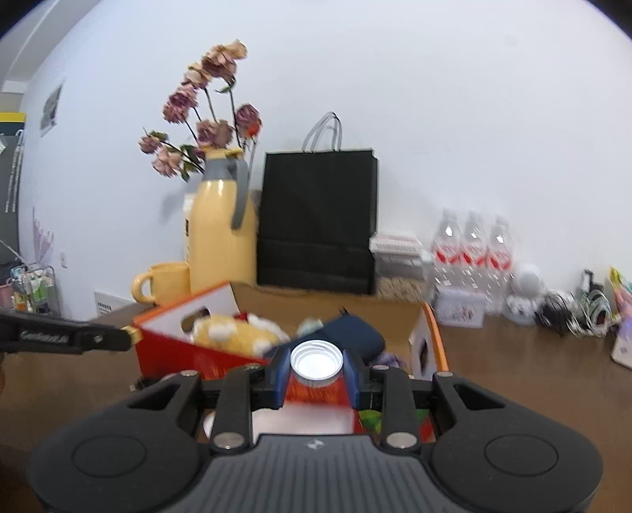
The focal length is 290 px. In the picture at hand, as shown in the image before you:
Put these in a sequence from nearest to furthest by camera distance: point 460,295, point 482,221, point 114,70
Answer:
point 460,295
point 482,221
point 114,70

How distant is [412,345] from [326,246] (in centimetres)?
27.6

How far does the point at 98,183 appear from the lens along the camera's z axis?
37.38 inches

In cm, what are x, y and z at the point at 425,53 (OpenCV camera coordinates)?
(26.8, -57.0, 51.8)

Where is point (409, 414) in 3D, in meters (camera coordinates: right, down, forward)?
(0.024, 0.033, 0.067)

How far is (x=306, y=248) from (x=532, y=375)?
0.482 m

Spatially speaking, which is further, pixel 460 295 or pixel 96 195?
pixel 96 195

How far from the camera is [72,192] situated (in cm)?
103.6

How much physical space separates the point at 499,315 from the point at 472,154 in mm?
372

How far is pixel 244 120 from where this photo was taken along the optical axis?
510 millimetres

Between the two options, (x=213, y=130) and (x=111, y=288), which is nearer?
(x=213, y=130)

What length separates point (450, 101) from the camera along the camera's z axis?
0.538m

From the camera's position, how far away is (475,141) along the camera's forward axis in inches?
21.43

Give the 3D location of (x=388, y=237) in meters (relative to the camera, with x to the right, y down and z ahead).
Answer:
(0.140, -0.093, 0.564)

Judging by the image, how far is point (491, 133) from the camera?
1.724ft

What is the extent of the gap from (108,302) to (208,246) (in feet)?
2.972

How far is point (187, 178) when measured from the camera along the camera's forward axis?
60.9 cm

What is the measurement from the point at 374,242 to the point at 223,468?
1.633 ft

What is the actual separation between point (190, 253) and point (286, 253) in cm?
20.3

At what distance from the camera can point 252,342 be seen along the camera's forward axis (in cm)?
29.7

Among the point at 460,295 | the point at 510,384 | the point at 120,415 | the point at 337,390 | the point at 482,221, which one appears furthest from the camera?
the point at 482,221

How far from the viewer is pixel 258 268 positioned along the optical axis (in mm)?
652

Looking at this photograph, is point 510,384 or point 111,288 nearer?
point 510,384
